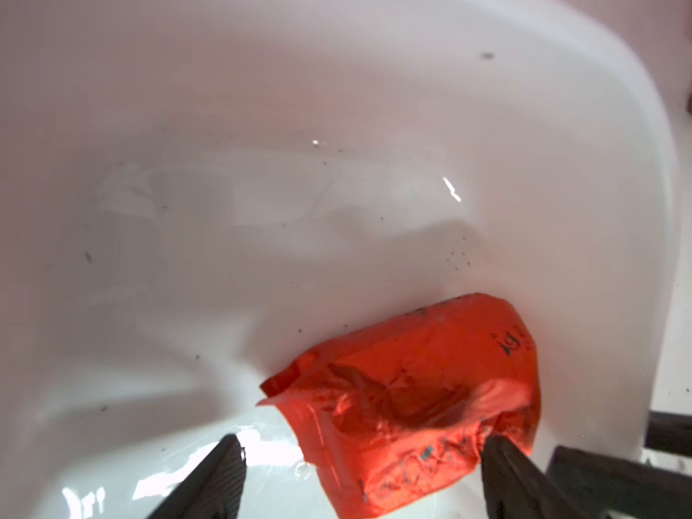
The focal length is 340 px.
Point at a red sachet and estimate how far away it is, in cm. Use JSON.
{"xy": [395, 398], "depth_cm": 9.4}
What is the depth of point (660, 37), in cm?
17.3
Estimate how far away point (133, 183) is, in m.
0.09
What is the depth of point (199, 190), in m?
0.09
